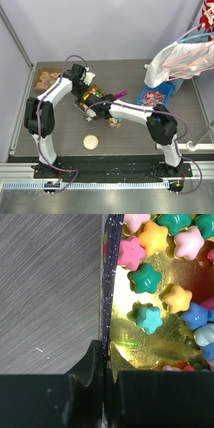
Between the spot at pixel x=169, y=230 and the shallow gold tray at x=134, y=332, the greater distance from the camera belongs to the shallow gold tray at x=134, y=332.
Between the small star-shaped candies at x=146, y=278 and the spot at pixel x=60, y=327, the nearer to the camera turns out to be the small star-shaped candies at x=146, y=278.
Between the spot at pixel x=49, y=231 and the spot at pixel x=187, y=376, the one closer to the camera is the spot at pixel x=187, y=376.
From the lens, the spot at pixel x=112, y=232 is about 0.08 metres away.
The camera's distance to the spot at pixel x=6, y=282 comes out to 0.21 metres.
